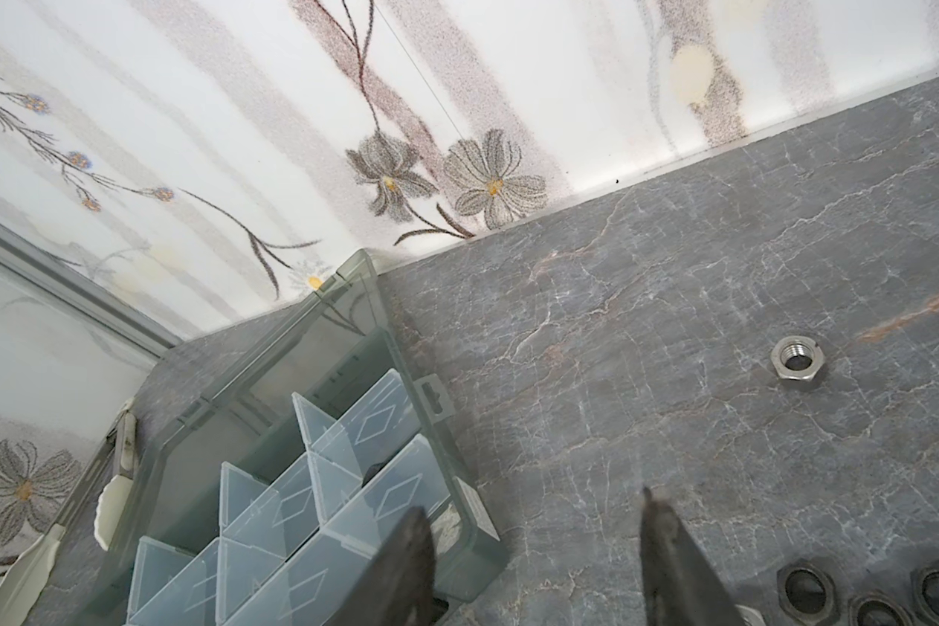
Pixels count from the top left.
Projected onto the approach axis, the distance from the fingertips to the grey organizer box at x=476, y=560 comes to 0.101 meters.
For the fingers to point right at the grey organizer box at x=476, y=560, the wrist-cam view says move down.
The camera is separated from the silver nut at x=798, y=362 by 0.271 meters.
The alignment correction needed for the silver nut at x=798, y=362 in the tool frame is 0.145 meters right and 0.086 meters down.
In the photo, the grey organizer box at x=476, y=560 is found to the left of the gripper.
